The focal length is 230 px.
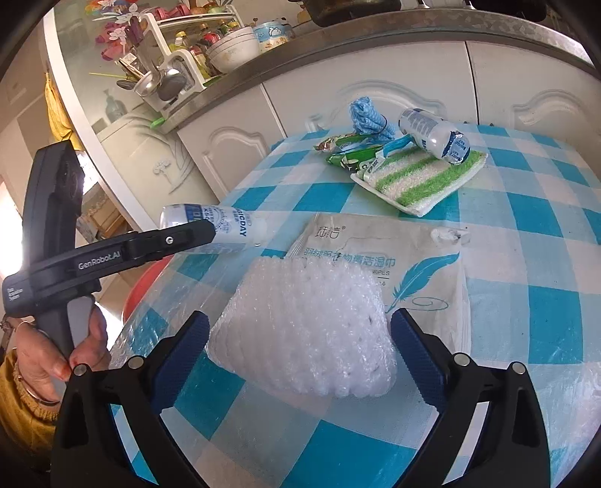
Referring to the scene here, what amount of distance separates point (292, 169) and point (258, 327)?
0.900ft

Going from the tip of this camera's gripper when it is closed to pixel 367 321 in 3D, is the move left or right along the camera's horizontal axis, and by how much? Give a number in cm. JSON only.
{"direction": "right", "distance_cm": 3.1}

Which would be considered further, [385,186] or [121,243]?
[385,186]

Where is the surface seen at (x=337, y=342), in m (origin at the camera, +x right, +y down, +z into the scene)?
(0.016, 0.044, 0.100)

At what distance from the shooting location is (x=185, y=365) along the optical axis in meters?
0.080

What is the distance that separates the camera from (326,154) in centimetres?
33.6

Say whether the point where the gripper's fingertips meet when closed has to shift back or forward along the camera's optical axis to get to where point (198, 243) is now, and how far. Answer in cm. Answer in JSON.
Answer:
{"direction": "forward", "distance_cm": 2.8}

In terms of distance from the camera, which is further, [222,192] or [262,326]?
[222,192]

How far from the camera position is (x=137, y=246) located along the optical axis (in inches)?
4.08

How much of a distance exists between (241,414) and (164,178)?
0.829 metres

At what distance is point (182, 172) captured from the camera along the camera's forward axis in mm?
756

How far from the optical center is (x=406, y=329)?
0.299 feet

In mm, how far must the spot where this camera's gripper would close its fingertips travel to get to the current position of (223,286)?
107

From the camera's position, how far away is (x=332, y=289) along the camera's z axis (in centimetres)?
11.8

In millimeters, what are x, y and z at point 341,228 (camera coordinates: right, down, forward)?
(31, -16, 182)

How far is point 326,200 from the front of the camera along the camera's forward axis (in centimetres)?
24.4

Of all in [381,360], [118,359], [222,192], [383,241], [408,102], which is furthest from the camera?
[222,192]

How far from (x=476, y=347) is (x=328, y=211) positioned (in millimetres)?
181

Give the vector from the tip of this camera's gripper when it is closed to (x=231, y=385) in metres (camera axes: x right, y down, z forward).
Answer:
(-0.050, 0.057, 0.004)

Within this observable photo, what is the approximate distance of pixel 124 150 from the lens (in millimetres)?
553

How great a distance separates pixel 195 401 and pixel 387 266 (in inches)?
6.62

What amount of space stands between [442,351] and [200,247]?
0.182m

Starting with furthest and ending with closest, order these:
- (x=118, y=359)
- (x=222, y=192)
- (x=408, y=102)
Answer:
(x=222, y=192) > (x=408, y=102) > (x=118, y=359)

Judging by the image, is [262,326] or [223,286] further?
[223,286]

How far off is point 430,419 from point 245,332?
110 mm

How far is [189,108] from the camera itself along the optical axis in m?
0.499

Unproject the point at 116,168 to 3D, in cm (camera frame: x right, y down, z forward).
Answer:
(-61.1, -26.4, 54.2)
